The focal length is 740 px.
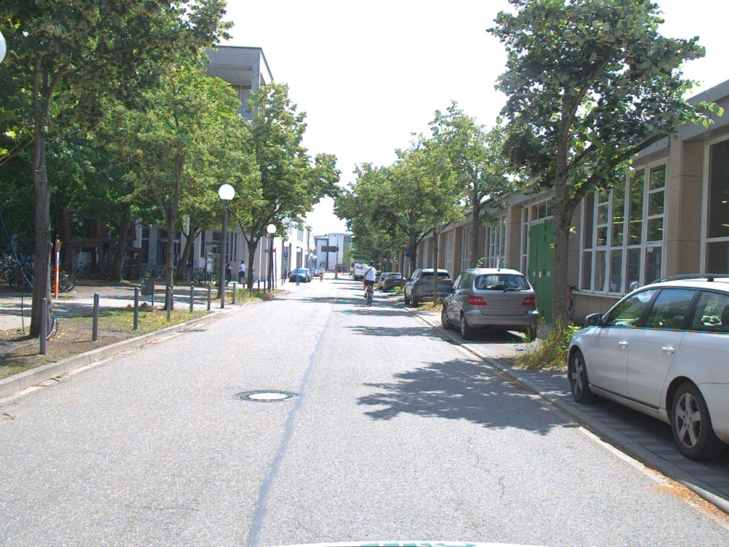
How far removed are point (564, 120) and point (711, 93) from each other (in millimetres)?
3046

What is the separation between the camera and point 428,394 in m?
8.97

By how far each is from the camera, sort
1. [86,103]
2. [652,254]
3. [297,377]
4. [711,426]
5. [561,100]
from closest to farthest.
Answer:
[711,426]
[297,377]
[561,100]
[86,103]
[652,254]

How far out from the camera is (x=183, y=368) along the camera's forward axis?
420 inches

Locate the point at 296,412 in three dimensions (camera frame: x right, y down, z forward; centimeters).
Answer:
(-70, 138, 768)

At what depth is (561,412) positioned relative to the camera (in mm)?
8153

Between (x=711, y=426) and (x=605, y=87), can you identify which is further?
(x=605, y=87)

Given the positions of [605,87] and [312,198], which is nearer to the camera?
[605,87]

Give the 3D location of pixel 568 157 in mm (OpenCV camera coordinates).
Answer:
(4033, -2197, 14457)

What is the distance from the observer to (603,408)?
826 cm

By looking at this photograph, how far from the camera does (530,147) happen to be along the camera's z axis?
14.4m

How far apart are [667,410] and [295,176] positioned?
3143 centimetres

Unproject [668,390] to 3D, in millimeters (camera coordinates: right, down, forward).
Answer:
(2735, 1001, 6567)

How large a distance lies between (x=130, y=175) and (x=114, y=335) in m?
10.7

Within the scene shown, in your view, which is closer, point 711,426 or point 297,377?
point 711,426

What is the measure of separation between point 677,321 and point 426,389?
3.59 meters

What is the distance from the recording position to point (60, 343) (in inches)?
468

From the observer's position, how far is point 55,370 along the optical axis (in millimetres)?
9679

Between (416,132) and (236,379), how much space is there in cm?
3161

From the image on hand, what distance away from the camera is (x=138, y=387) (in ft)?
29.7

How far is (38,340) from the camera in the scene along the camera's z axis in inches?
473

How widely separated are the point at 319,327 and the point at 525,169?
6517 millimetres

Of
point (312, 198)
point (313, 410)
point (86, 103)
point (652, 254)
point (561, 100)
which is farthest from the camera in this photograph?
point (312, 198)
